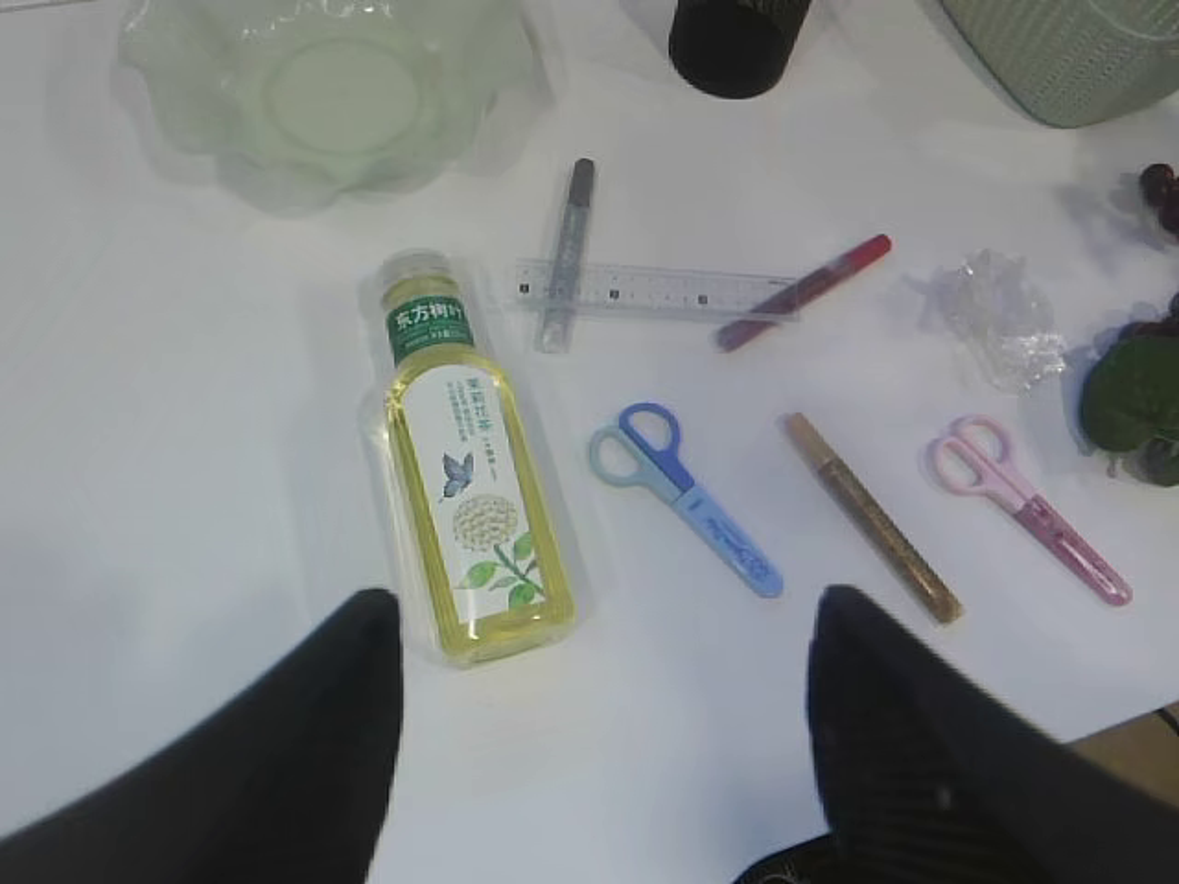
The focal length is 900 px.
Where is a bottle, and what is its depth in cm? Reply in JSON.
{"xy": [501, 599], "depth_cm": 37.8}
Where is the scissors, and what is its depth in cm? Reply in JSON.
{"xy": [660, 474], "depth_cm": 46.8}
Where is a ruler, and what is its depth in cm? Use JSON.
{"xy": [612, 290], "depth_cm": 51.1}
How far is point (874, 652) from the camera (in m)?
0.10
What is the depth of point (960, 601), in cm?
46.5
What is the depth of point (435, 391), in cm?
41.2
